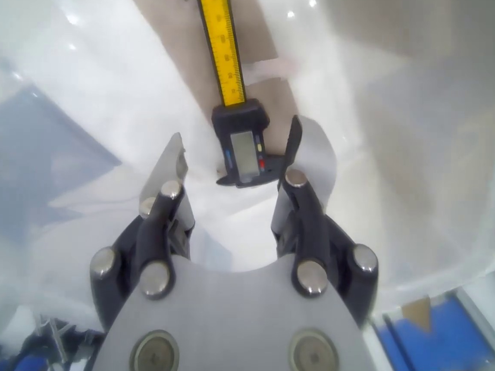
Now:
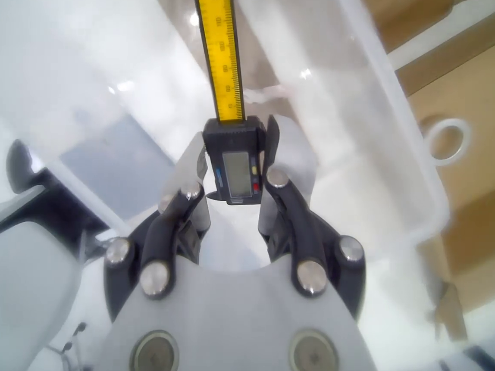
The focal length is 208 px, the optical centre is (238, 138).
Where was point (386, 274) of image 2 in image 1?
hidden
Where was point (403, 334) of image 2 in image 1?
hidden
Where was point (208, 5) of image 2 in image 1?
moved
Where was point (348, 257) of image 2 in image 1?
on the gripper
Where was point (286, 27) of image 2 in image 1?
out of view
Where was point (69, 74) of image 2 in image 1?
out of view
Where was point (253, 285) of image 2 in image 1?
on the gripper
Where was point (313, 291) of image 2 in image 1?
on the gripper
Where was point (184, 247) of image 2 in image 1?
on the gripper
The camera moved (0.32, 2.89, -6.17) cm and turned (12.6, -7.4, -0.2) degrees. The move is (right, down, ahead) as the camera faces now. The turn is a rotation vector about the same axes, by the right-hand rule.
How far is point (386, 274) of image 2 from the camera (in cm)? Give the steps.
Match in image 1: hidden, so can't triangulate
Estimated depth ≈ 28.0 cm
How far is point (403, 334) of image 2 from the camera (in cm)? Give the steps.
Match in image 1: hidden, so can't triangulate
Estimated depth ≈ 33.7 cm
